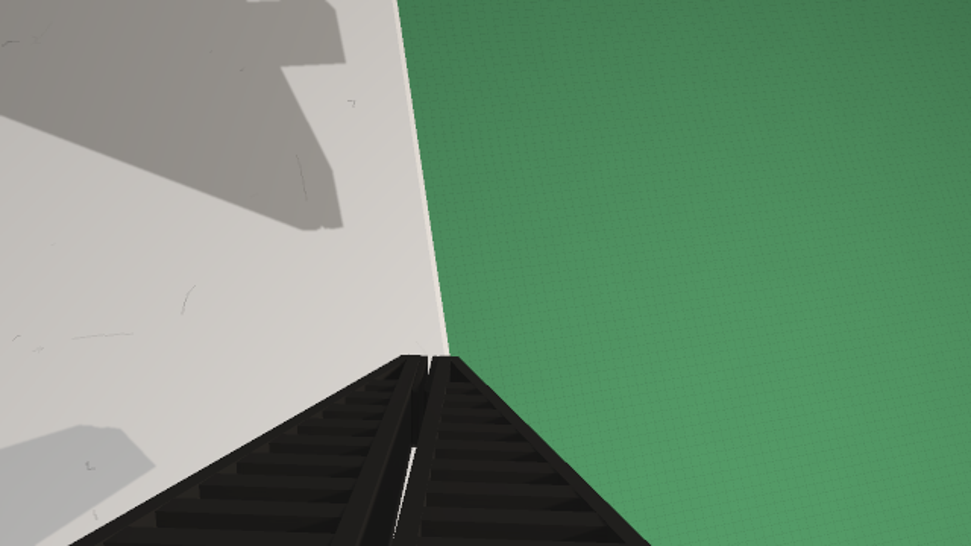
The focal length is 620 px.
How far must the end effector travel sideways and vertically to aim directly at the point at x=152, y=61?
Just 10.4 cm left and 8.0 cm up.
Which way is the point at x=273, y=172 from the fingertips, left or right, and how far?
Approximately 6.1 cm left.
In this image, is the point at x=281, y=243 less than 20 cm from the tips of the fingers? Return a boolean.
true
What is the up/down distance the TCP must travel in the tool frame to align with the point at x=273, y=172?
That's 4.3 cm up, gripper frame.
